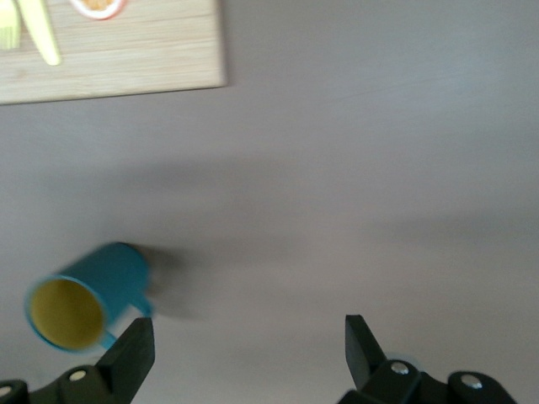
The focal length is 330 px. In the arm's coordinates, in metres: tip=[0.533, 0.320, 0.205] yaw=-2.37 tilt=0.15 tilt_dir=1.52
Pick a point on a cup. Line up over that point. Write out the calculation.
Cup: at (73, 306)
Where the gripper would land: (280, 217)
Error right in the image ≈ -0.210 m
Error up in the image ≈ -0.081 m
Image right, in the arm's axes = (cos(yaw), sin(yaw)) = (cos(-2.37), sin(-2.37)) = (-0.717, -0.697)
Image up, in the arm's axes = (-sin(yaw), cos(yaw)) = (0.697, -0.717)
Move = error right × image right + error up × image up = -0.210 × (-0.717, -0.697) + (-0.081) × (0.697, -0.717) = (0.094, 0.204) m
Target = tip + move = (0.533, 0.320) + (0.094, 0.204) = (0.627, 0.524) m
Distance to move = √(0.094² + 0.204²) = 0.225 m
Lined up already (within 0.02 m)? 0.225 ≥ 0.02, so no
